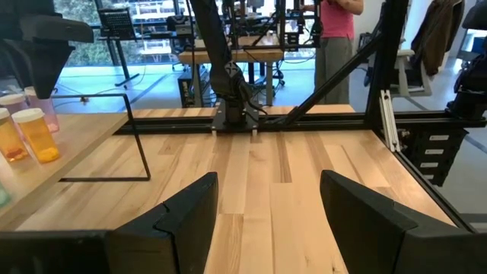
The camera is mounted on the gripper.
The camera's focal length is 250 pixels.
fingertip-to-white cap located at (24,116) lateral offset = 10.0 in left
camera range to the white cap located at (24,116) = 10.5 in
